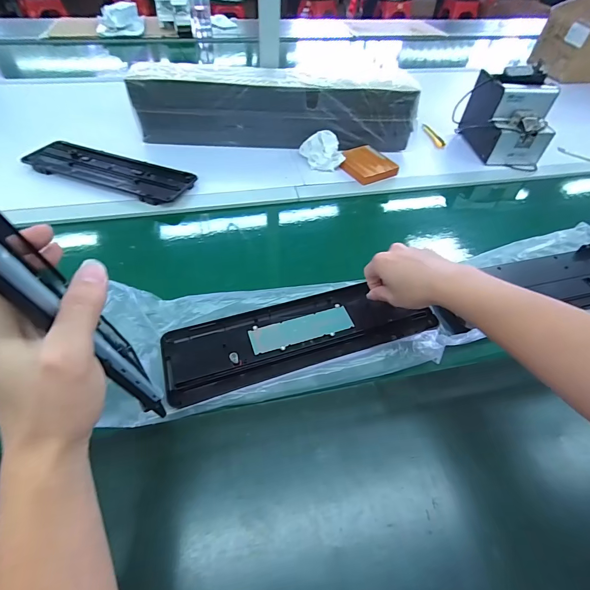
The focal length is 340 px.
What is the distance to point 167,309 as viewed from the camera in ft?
1.56

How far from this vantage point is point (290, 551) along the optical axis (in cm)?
30.9

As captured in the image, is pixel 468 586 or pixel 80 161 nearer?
pixel 468 586

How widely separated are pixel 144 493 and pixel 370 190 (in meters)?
0.65

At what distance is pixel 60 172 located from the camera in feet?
2.20

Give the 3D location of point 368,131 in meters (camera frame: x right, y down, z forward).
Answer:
(0.167, -0.372, 0.771)

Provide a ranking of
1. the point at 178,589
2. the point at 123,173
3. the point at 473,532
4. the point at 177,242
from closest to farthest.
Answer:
the point at 178,589 < the point at 473,532 < the point at 177,242 < the point at 123,173

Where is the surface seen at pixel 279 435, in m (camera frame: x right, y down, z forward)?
(-0.017, 0.154, 0.372)

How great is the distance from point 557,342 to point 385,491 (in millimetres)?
212

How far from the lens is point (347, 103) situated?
0.73 m

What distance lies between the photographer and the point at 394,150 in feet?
2.73

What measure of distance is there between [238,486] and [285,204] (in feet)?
1.61

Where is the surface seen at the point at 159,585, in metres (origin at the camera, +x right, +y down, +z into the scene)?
(-0.114, 0.244, 0.285)

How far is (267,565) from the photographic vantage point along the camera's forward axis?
302mm

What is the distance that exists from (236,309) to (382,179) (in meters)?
0.47

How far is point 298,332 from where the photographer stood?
462mm

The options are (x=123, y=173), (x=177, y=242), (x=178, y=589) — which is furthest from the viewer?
(x=123, y=173)

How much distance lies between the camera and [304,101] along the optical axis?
72.8 centimetres

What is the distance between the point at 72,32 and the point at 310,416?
166.2 cm

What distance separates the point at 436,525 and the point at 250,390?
229 millimetres

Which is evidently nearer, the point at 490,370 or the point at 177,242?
the point at 490,370

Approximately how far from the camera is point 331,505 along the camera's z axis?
0.33 meters

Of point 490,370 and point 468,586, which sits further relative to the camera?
point 490,370
